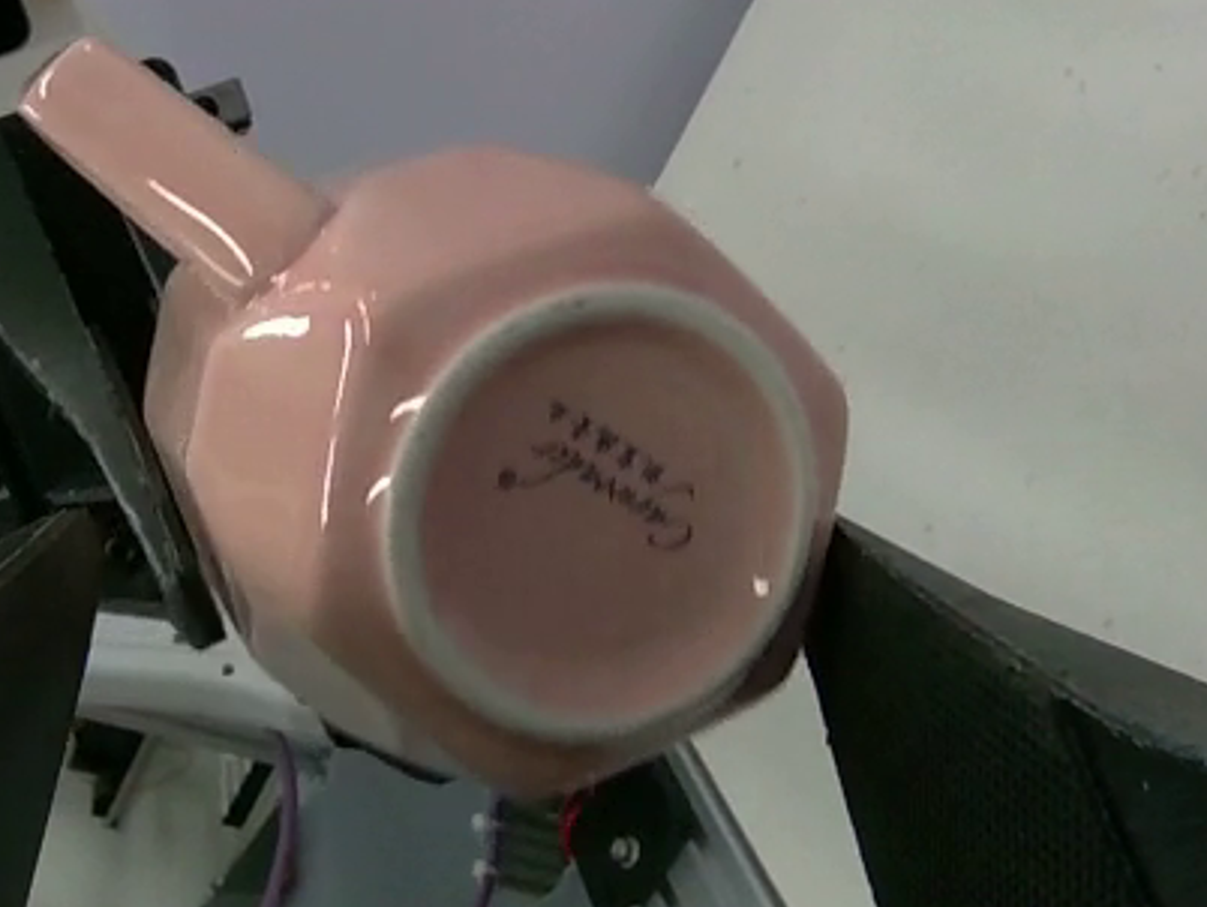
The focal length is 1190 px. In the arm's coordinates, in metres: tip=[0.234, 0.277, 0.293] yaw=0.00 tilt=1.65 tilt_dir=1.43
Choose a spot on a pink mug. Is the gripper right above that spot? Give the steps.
Pink mug: at (502, 451)
Where the gripper would land: right of the image
Error right in the image ≈ 0.032 m, ignoring height (the point only appears left of the landing spot because of the viewpoint)
Error up in the image ≈ -0.023 m
Image right, in the arm's axes = (cos(yaw), sin(yaw)) = (cos(0.00), sin(0.00)) = (1.000, 0.000)
Image up, in the arm's axes = (-sin(yaw), cos(yaw)) = (0.000, 1.000)
Move = error right * image right + error up * image up = 0.032 * (1.000, 0.000) + (-0.023) * (0.000, 1.000) = (0.032, -0.023) m
Target = tip + move = (0.234, 0.277) + (0.032, -0.023) = (0.266, 0.254) m
Distance to move = sqrt(0.032^2 + (-0.023)^2) = 0.039 m
Lined up (within 0.02 m)? 0.039 >= 0.02, so no
